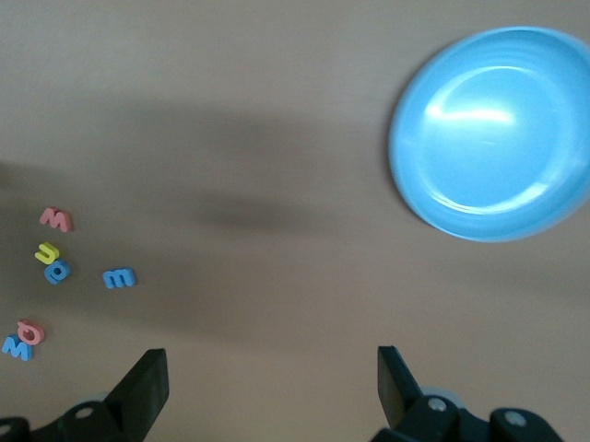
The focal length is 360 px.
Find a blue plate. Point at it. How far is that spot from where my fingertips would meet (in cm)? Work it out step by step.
Where the fingertips would meet: at (273, 352), depth: about 16.4 cm
Blue plate: at (493, 133), depth: about 35.0 cm
Forward = object depth - fingertip depth = 35.0 - 16.4 = 18.6 cm
Right of the fingertips: about 20.5 cm
Down from the fingertips: about -14.7 cm
Straight-line distance = sqrt(forward^2 + right^2 + down^2) = sqrt(18.6^2 + 20.5^2 + (-14.7)^2) = 31.3 cm
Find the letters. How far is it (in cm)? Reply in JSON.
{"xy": [120, 278], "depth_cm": 44.8}
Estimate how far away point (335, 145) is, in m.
0.375
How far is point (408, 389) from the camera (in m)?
0.114
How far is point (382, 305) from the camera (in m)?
0.424
